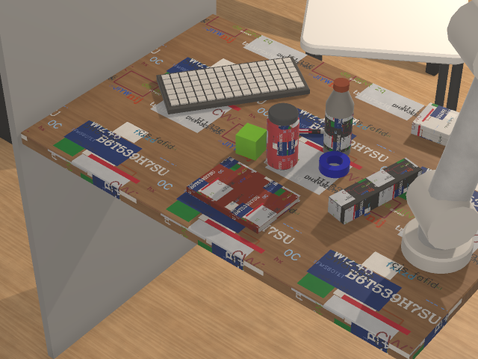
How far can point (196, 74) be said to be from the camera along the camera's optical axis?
2300 mm

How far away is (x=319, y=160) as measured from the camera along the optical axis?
6.775ft

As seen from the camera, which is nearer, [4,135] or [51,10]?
[51,10]

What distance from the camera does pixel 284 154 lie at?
2041 millimetres

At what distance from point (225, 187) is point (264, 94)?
12.07 inches

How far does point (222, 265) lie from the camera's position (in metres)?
2.830

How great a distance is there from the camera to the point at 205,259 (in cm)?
285.0

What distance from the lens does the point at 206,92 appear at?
7.360 ft

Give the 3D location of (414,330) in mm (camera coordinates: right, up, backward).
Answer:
(283, -243, -1755)

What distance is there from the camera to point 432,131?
6.979ft

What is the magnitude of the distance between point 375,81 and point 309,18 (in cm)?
64.4

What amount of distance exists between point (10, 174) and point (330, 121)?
1358 mm

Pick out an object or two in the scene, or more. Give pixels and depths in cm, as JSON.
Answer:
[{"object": "jar", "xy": [282, 136], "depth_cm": 201.4}, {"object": "box", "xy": [435, 123], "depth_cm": 213.8}]

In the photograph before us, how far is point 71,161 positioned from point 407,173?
25.28 inches

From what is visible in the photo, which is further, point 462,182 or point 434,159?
point 434,159

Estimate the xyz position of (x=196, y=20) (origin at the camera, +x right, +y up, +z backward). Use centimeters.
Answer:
(-9.8, 36.2, -247.6)

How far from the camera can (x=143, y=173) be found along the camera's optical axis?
2067 millimetres

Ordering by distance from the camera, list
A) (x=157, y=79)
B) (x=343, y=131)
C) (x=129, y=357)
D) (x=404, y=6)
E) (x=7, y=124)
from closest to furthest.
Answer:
(x=343, y=131)
(x=157, y=79)
(x=129, y=357)
(x=404, y=6)
(x=7, y=124)
